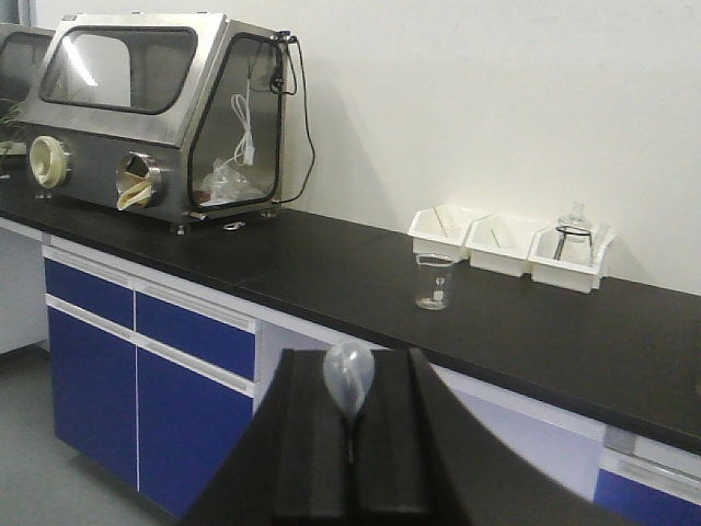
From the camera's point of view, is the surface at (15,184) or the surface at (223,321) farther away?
surface at (15,184)
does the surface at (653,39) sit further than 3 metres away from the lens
No
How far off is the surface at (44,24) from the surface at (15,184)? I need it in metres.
1.08
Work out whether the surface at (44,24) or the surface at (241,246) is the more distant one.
surface at (44,24)
